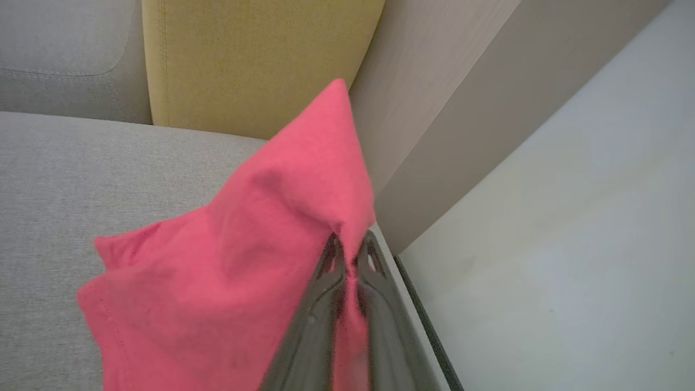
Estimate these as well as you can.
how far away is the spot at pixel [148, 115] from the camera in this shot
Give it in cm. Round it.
Looks like 45 cm.
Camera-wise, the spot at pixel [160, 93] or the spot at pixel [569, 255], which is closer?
I'd say the spot at pixel [160, 93].
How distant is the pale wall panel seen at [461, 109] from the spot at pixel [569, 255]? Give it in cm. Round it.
That's roughly 33 cm.
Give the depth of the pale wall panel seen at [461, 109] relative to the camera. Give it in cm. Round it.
Depth: 35 cm.
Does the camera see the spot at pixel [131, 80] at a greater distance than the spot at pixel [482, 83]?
Yes
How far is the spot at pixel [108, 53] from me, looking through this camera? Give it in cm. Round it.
It's 40 cm away.
